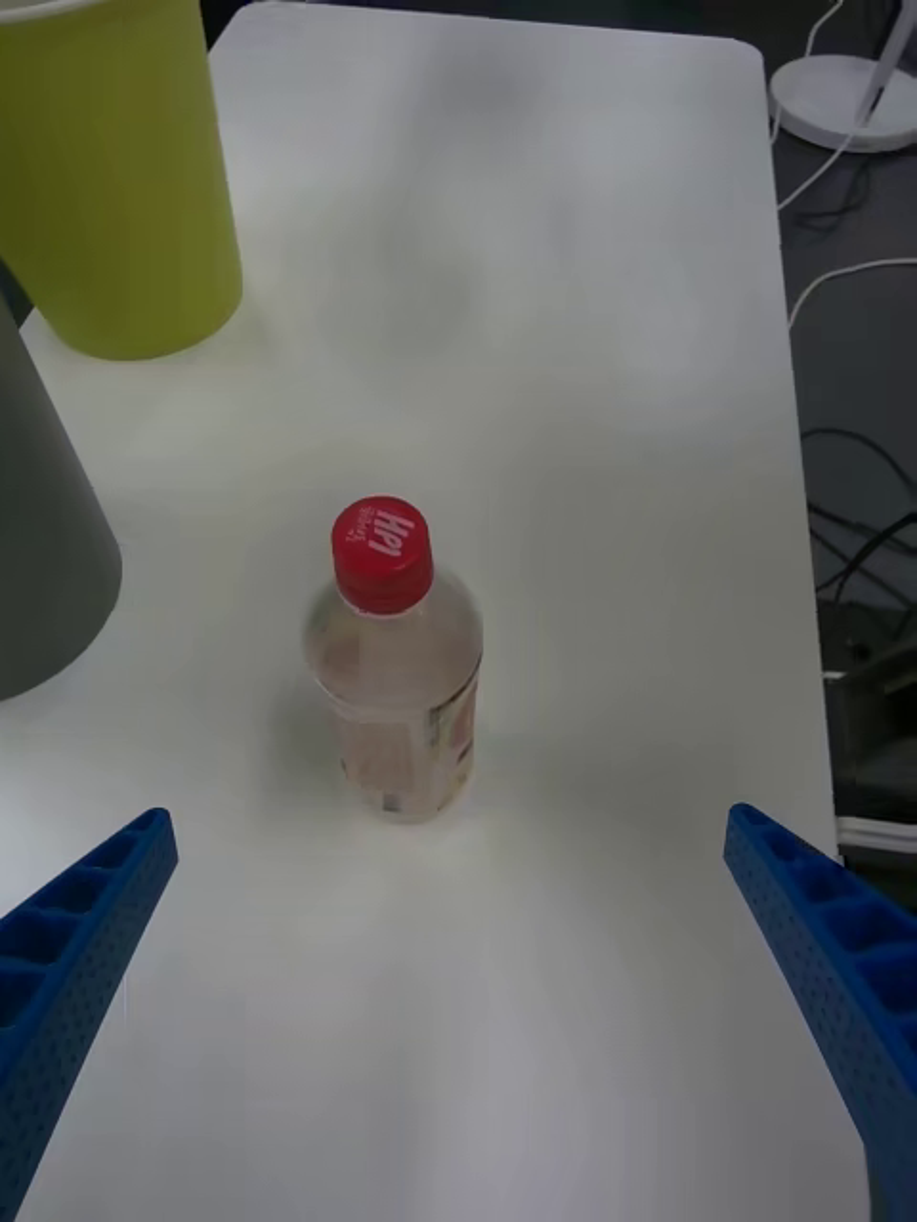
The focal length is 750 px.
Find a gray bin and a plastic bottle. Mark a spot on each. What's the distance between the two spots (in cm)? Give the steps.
Gray bin: pixel (39, 537), depth: about 37.8 cm
Plastic bottle: pixel (396, 669), depth: about 26.2 cm
Difference in the image plane: about 19.9 cm
Depth difference = 37.8 - 26.2 = 11.6 cm
Total distance = sqrt(difference in the image plane^2 + depth difference^2) = sqrt(19.9^2 + 11.6^2) = 23.0 cm
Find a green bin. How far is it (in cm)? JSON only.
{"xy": [115, 193], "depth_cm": 46.1}
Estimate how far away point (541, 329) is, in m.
0.600
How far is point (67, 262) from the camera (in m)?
0.494
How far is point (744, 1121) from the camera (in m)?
0.332
